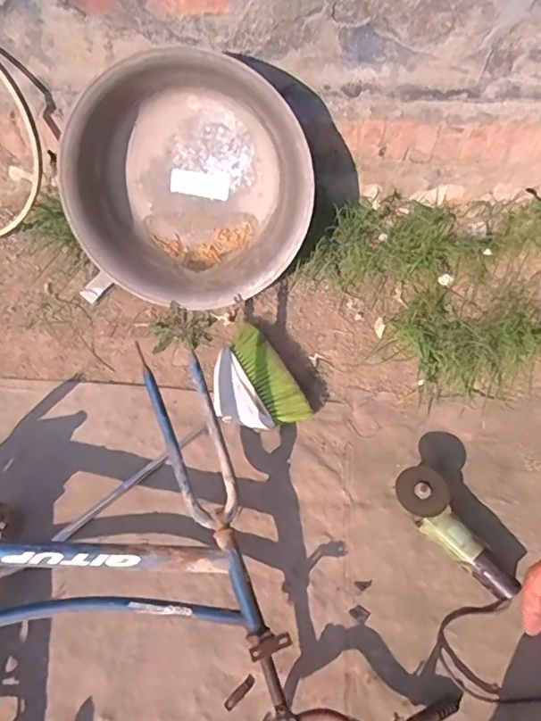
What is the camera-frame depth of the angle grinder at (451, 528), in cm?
107.5
